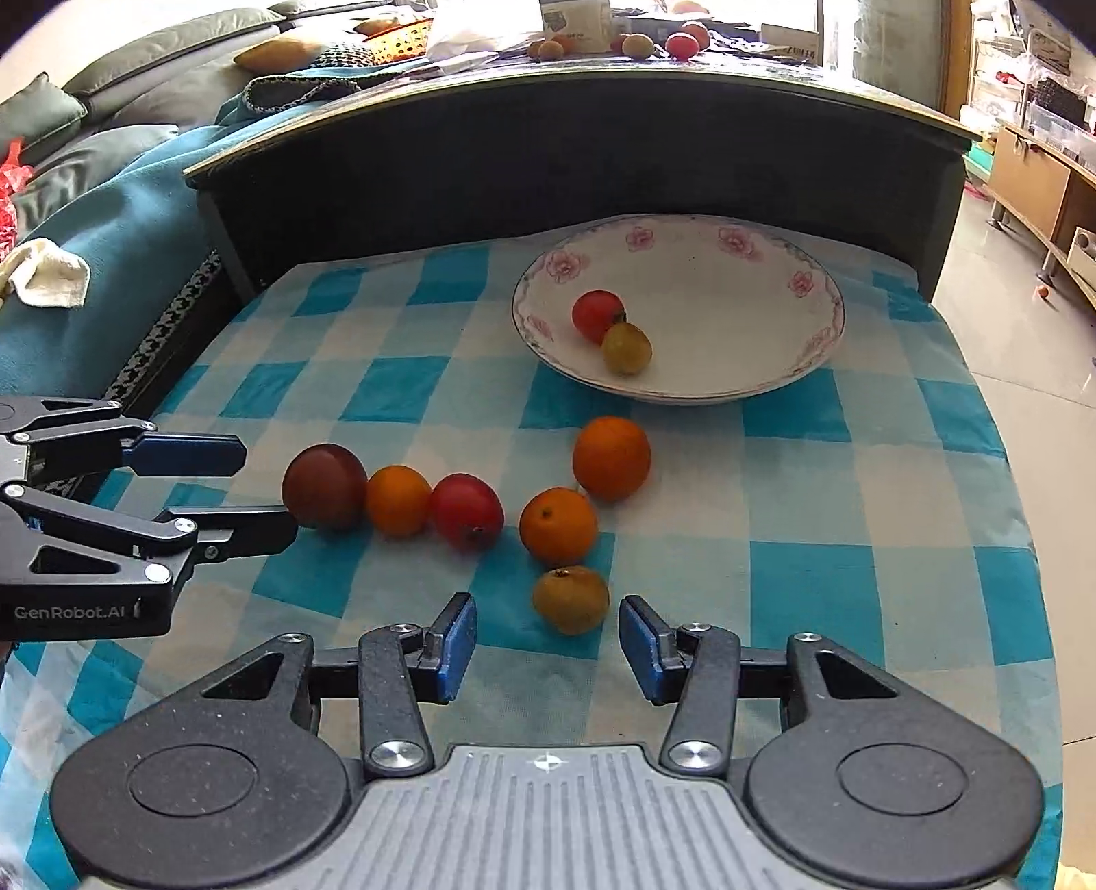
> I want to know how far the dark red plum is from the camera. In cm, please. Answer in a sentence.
The estimated depth of the dark red plum from the camera is 21.0 cm.
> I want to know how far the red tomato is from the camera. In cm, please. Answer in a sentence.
The estimated depth of the red tomato from the camera is 25.6 cm.
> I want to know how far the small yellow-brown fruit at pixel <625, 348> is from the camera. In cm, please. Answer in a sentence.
The estimated depth of the small yellow-brown fruit at pixel <625, 348> from the camera is 24.1 cm.
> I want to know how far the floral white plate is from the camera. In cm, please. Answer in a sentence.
The estimated depth of the floral white plate from the camera is 25.2 cm.
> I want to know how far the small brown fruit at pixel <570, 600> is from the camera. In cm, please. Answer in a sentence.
The estimated depth of the small brown fruit at pixel <570, 600> from the camera is 17.1 cm.
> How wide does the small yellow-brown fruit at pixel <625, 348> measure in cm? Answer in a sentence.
In reality, the small yellow-brown fruit at pixel <625, 348> is 2.6 cm wide.
